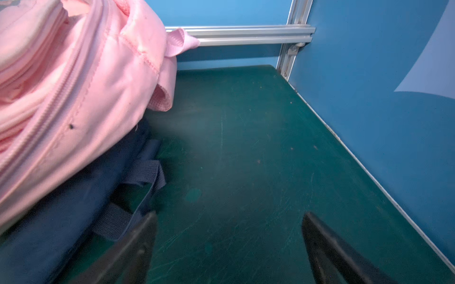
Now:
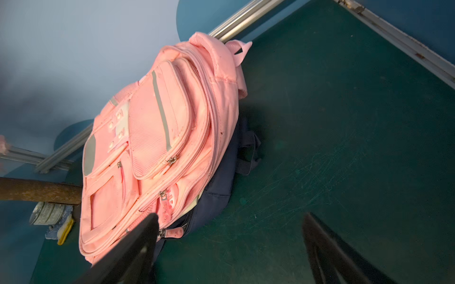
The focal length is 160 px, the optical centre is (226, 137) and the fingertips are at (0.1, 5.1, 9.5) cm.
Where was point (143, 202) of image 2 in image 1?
out of view
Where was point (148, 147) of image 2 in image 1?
out of view
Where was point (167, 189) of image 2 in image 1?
out of view
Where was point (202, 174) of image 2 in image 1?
out of view
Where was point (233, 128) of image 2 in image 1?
[117, 134]
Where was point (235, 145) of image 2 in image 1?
[115, 175]
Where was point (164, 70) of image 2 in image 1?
out of view
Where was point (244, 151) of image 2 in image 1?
[131, 193]
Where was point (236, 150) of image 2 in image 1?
[112, 183]
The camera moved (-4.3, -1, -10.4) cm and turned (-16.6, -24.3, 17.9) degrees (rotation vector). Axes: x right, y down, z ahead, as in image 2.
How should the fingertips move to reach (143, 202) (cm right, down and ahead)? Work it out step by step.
Match in image 1: out of view, so can't triangulate
Depth: about 25.2 cm
Right of the camera: about -13.2 cm
Down from the camera: about 9.7 cm
From the fingertips = (right, down, depth) - fingertips = (-13.2, 9.7, 25.2) - (0.1, 5.1, 9.5) = (-13.3, 4.6, 15.7) cm
Between the fingers? no
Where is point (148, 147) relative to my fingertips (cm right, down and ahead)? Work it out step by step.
Match in image 1: out of view, so can't triangulate
Depth: about 25.4 cm
Right of the camera = (x - centre x) * depth / focal length = (148 - 226) * 25.4 / 160 = -12.4 cm
Down from the camera = (y - centre y) * depth / focal length = (147 - 137) * 25.4 / 160 = 1.6 cm
From the fingertips = (right, down, depth) - fingertips = (-12.4, 1.6, 25.4) - (0.1, 5.1, 9.5) = (-12.5, -3.5, 15.9) cm
Between the fingers? no
